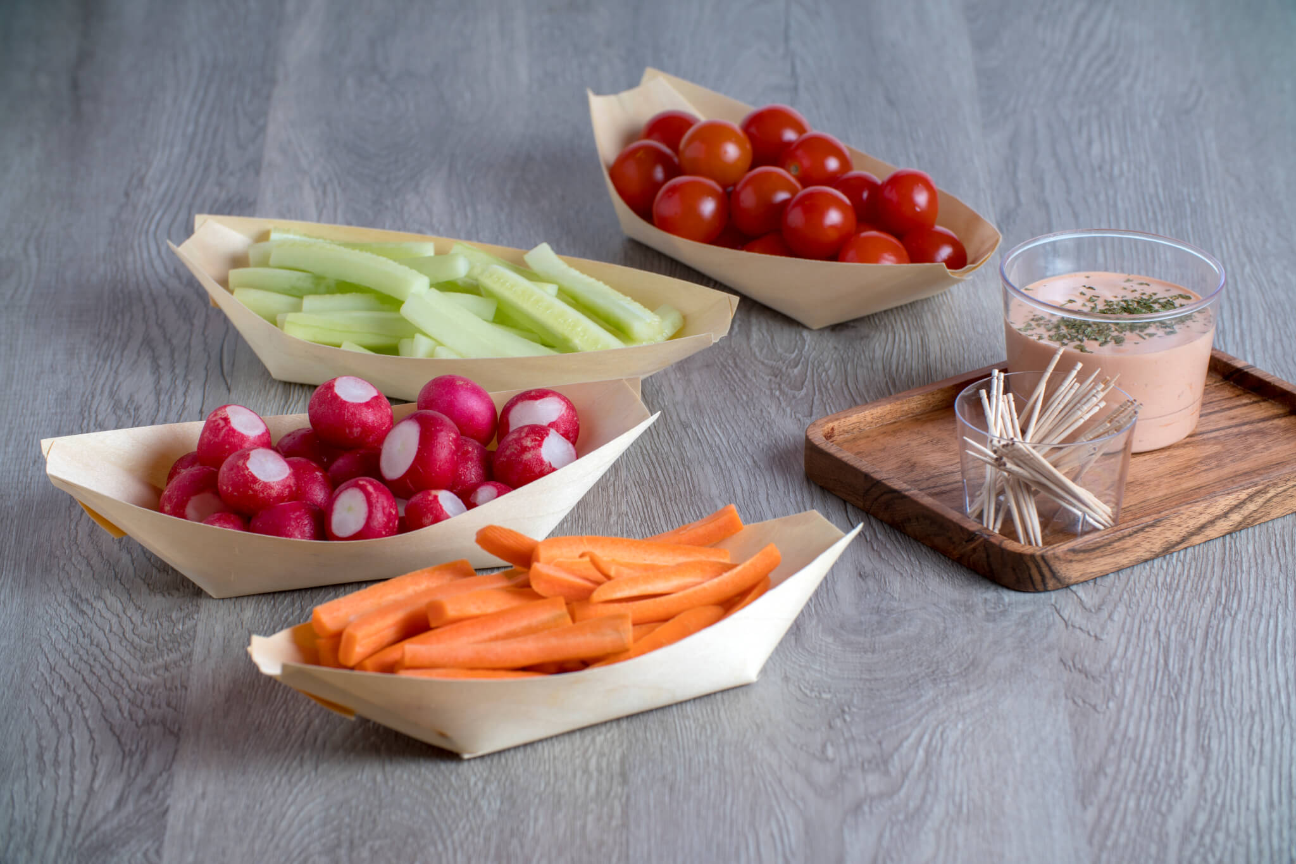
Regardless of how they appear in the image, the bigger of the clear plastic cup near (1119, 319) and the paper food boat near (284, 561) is the paper food boat.
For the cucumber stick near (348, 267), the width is 1.4 centimeters.
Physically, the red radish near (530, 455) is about 2.8 centimeters in length.
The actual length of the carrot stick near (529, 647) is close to 6.5 centimeters.
